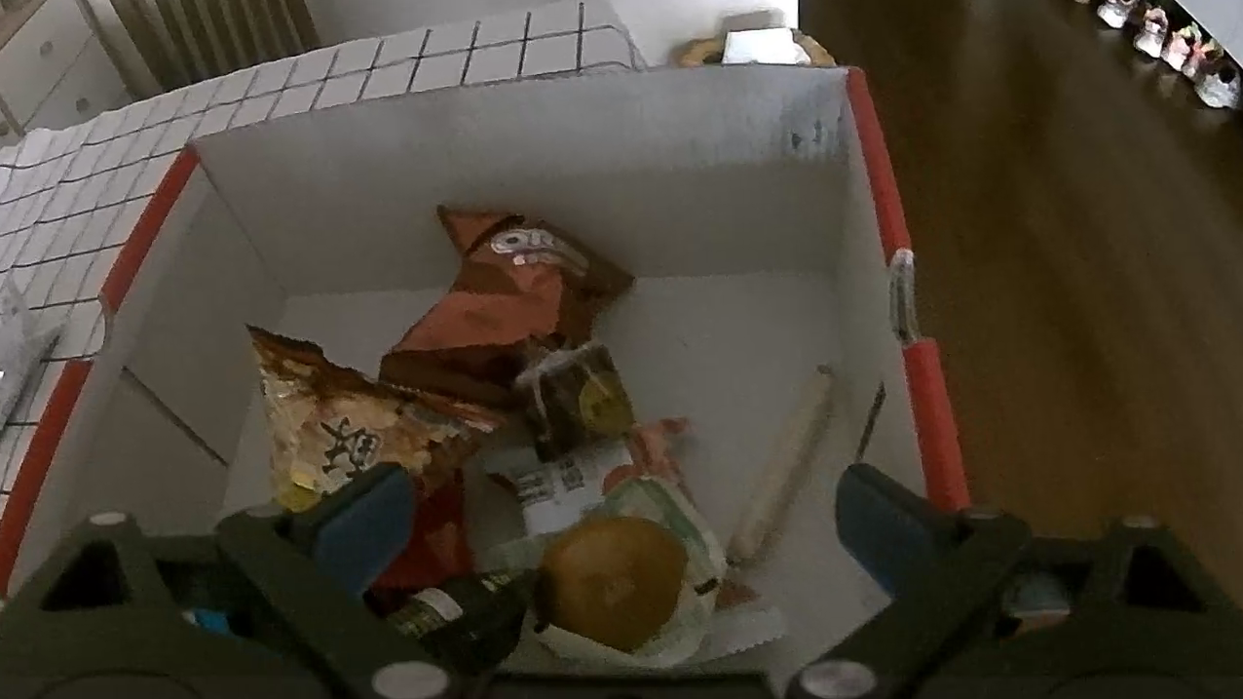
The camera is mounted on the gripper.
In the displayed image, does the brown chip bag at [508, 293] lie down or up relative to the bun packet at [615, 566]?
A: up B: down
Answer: A: up
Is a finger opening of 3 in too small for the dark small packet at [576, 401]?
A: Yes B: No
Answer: B: No
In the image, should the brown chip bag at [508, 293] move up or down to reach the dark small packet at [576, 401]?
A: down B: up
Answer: A: down
